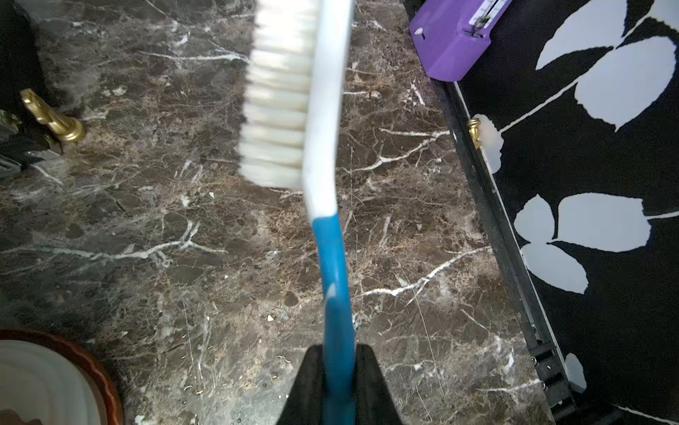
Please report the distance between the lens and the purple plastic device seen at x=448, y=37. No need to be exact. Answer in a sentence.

The camera sees the purple plastic device seen at x=448, y=37 at a depth of 349 mm.

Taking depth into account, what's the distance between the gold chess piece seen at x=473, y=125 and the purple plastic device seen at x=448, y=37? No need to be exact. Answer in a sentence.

The distance separating the gold chess piece seen at x=473, y=125 and the purple plastic device seen at x=448, y=37 is roughly 136 mm.

